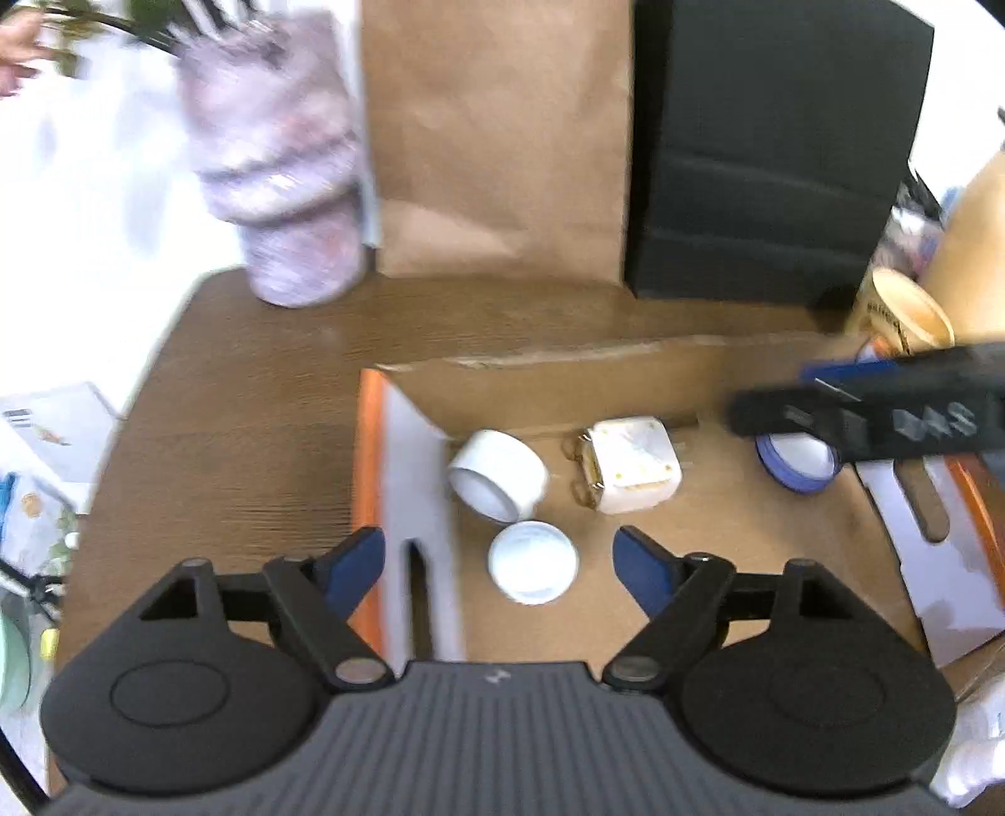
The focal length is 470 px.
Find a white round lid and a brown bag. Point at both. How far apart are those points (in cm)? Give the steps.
White round lid: at (532, 559), depth ≈ 21.7 cm
Brown bag: at (497, 106), depth ≈ 29.0 cm
Gap in the image plane ≈ 29.7 cm
Depth gap = 29.0 − 21.7 = 7.3 cm
Straight-line distance = √(gap in the image plane² + depth gap²) = √(29.7² + 7.3²) = 30.6 cm
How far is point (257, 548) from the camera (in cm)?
23.6
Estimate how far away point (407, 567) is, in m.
0.183
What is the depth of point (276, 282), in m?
0.348
